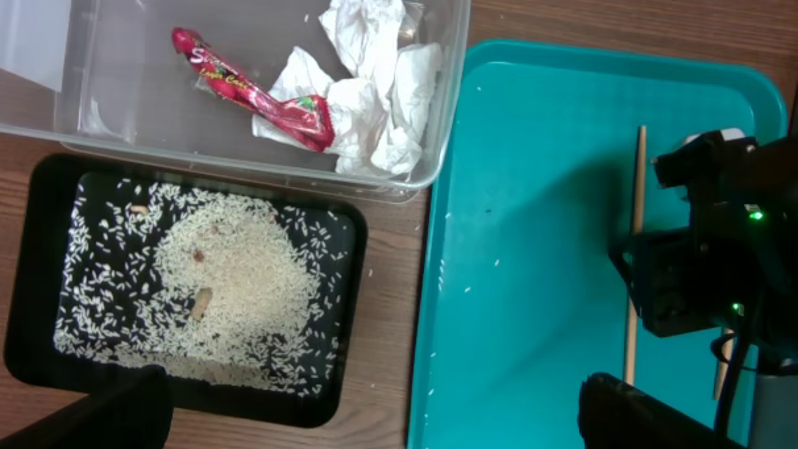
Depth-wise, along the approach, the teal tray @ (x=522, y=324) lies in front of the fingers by nine inches.
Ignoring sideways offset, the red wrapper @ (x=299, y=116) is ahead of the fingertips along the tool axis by eleven inches.
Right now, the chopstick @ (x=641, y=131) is sixteen inches from the gripper tips.
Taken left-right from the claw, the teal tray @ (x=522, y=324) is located five inches right.
